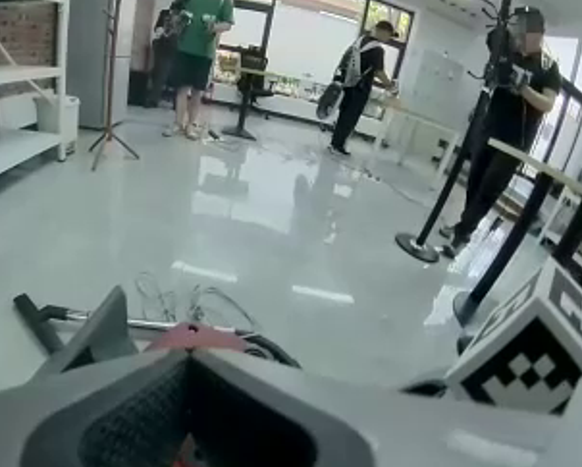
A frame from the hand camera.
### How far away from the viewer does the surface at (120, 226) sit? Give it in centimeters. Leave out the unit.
107.1

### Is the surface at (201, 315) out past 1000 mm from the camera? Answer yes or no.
No.

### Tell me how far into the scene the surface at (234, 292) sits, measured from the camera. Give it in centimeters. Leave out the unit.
100.0

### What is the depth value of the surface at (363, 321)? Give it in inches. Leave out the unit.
43.4

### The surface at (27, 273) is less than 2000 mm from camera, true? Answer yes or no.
Yes.

